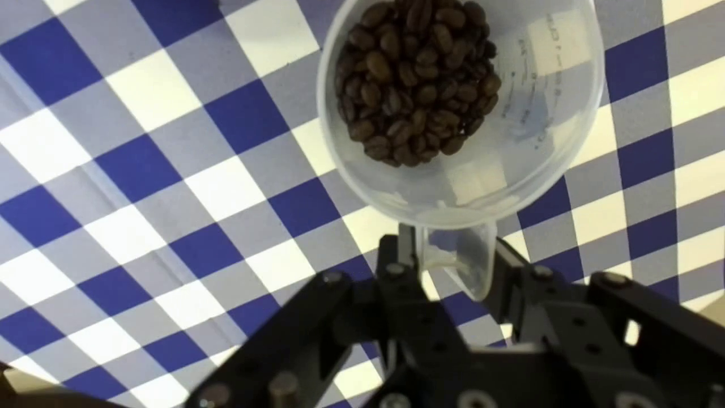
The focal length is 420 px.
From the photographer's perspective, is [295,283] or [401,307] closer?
[401,307]

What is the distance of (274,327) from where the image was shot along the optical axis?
10.0cm

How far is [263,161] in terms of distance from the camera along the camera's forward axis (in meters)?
0.303

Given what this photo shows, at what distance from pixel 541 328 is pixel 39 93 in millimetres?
313

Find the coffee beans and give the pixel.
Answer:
(419,84)

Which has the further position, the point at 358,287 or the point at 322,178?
the point at 322,178

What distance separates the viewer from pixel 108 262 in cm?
33.0

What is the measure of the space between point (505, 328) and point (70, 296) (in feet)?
1.284

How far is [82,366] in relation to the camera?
382 millimetres

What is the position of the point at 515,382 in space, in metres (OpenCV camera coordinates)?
(0.032, 0.037, 0.087)

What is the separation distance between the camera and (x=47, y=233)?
31.2 centimetres

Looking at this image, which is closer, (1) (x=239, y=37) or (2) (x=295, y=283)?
(1) (x=239, y=37)

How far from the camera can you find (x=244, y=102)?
0.281 metres

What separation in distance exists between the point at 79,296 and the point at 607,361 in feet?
1.265

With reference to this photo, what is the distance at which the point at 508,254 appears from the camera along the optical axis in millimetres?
142

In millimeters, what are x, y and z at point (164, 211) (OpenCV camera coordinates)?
(-149, 5, 314)

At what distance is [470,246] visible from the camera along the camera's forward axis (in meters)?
0.152

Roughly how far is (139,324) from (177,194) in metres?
0.140
